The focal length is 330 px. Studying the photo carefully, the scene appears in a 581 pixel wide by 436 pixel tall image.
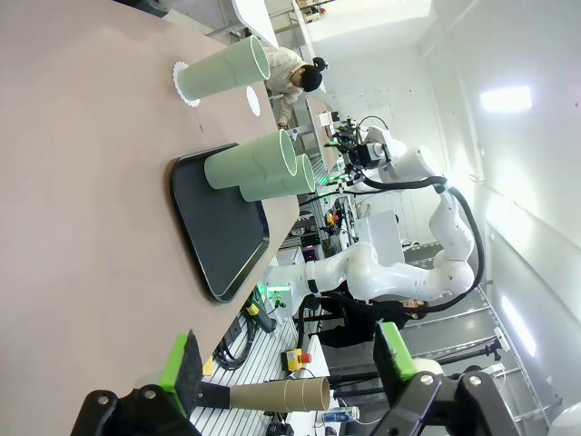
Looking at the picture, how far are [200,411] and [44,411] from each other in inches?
19.27

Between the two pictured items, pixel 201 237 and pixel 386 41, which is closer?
pixel 201 237

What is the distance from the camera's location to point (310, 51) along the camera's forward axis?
350.6 cm

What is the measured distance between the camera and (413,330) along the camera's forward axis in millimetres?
3843

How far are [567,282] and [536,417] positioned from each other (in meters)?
1.368

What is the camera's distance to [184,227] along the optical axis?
49.3 centimetres

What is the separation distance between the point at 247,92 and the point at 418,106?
4643 mm

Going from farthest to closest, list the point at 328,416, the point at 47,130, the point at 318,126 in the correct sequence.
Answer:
1. the point at 318,126
2. the point at 328,416
3. the point at 47,130

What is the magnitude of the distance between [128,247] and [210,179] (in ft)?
0.821

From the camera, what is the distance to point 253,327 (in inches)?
37.81

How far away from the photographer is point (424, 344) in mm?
3530

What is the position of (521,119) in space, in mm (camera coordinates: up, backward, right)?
(958, -2440, 2200)

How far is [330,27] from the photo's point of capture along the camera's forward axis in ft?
11.671

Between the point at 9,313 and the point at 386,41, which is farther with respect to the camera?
the point at 386,41

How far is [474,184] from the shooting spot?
3920mm

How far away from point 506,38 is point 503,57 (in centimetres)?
21.2

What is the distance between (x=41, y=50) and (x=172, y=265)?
346 mm

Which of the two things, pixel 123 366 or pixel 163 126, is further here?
pixel 163 126

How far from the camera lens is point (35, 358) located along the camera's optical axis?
218 millimetres

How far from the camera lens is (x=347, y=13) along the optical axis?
135.95 inches

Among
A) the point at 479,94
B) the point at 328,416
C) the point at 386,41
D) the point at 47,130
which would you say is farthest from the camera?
the point at 386,41

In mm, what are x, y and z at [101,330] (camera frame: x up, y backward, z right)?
(-119, -308, -204)

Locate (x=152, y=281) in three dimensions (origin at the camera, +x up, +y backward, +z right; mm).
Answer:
(-80, -411, -180)
